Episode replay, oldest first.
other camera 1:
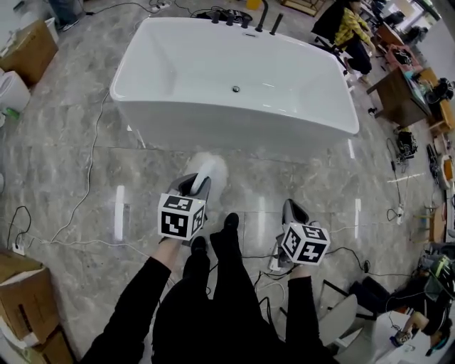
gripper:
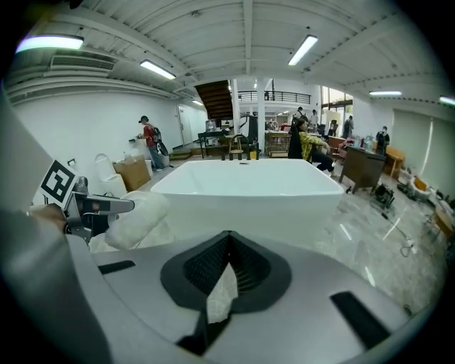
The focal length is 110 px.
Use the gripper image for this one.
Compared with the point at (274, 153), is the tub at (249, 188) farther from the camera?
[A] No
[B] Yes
[A]

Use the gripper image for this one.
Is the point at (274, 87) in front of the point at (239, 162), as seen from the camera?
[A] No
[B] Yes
[A]

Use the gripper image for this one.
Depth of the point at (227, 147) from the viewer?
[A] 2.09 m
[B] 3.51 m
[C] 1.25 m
[B]

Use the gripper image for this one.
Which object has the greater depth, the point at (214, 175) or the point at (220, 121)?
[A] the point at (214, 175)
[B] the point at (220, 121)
[B]

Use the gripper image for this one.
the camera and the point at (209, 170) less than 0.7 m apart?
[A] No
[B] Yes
[A]

